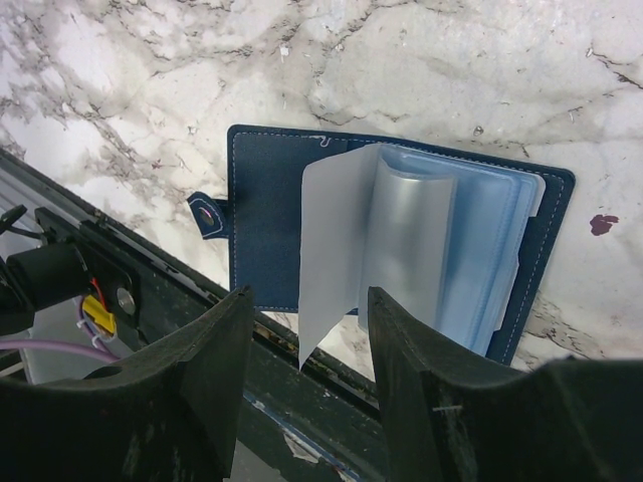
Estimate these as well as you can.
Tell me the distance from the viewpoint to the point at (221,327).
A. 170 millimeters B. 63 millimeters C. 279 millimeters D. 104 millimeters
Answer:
D
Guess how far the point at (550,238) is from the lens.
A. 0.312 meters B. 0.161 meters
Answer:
B
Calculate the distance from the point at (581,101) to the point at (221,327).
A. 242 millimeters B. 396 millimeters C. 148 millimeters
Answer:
C
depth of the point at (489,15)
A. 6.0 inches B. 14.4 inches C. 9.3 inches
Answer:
A
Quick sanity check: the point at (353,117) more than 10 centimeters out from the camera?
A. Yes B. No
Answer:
A
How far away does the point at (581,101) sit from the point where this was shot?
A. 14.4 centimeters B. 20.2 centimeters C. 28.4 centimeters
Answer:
A
